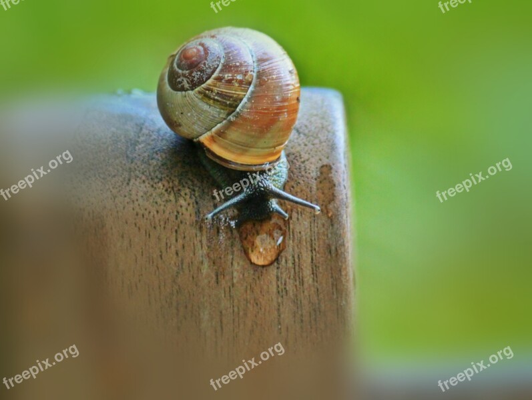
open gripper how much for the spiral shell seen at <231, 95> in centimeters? Around 2.0 cm.
